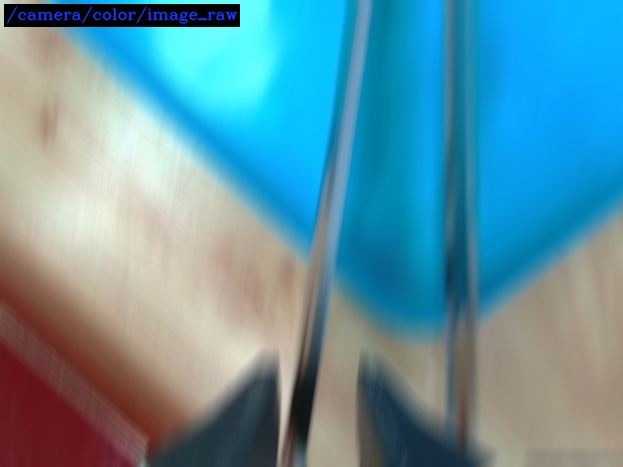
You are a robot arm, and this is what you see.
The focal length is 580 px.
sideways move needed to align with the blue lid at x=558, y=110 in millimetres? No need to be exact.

Right by 63 millimeters

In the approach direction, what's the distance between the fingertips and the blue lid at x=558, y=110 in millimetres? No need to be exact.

Approximately 52 millimeters

